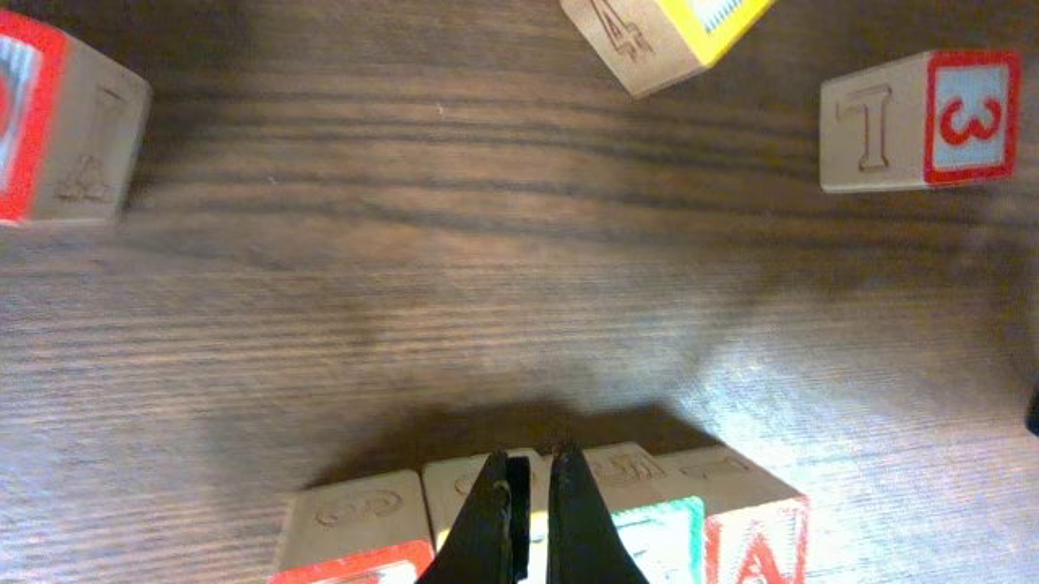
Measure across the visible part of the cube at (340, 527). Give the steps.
True size ~ 3.0 cm
Opposite edges: (285, 528), (428, 526)
Apparent size = sqrt((428 - 285)**2 + (528 - 526)**2) = 143 px
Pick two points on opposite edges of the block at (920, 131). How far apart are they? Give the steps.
True size ~ 3.0 cm
Opposite edges: (917, 55), (923, 186)
Apparent size = sqrt((923 - 917)**2 + (186 - 55)**2) = 131 px
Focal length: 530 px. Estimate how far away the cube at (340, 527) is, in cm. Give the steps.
Distance = focal length * true size / apparent size = 530 * 3.0 / 143 = 11.1 cm
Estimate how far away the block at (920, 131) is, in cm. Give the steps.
Distance = focal length * true size / apparent size = 530 * 3.0 / 131 = 12.1 cm
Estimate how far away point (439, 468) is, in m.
0.130
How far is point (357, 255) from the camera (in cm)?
12.1
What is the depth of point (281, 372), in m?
0.120
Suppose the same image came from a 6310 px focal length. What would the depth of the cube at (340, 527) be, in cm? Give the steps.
Distance = focal length * true size / apparent size = 6310 * 3.0 / 143 = 132.4 cm
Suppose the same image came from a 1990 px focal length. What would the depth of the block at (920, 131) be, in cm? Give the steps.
Distance = focal length * true size / apparent size = 1990 * 3.0 / 131 = 45.6 cm
